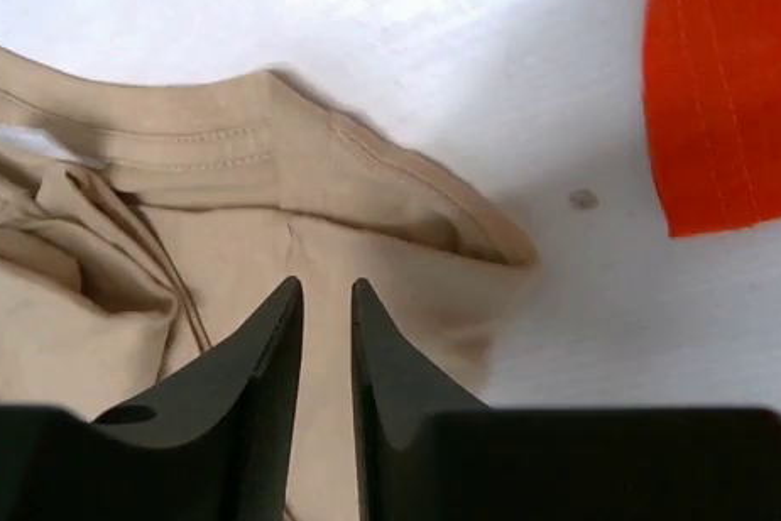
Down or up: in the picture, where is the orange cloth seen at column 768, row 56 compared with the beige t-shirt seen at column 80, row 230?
up
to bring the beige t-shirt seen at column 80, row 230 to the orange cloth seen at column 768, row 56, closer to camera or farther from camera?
closer
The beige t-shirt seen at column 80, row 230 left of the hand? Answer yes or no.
yes
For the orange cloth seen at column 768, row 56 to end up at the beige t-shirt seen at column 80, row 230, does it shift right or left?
left
